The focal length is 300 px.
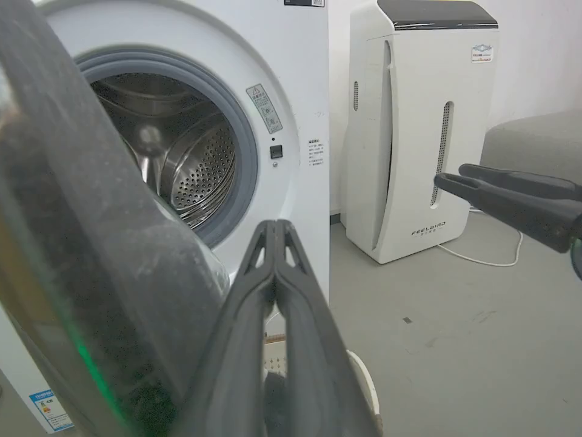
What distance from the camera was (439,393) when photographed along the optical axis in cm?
60.6

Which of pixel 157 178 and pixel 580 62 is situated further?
pixel 580 62

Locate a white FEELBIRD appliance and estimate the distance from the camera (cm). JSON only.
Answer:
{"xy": [417, 122], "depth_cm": 77.8}

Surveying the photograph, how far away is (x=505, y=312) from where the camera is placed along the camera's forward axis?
2.579ft

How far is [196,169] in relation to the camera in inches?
32.48

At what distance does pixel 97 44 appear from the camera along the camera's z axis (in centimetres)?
35.4

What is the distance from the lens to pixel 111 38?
35.6 cm

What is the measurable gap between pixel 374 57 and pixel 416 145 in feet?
0.84

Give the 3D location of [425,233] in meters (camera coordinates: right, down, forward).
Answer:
(0.446, 0.052, 0.998)

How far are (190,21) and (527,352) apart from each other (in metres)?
0.93

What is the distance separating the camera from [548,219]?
160 millimetres

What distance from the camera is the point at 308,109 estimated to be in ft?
1.58

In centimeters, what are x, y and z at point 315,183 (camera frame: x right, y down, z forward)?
(4.3, -6.4, 54.4)

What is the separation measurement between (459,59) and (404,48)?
187 millimetres

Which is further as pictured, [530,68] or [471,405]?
[530,68]

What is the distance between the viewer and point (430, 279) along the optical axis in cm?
92.0

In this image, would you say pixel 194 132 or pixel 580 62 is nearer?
pixel 194 132

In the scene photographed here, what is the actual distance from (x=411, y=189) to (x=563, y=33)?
1243 millimetres
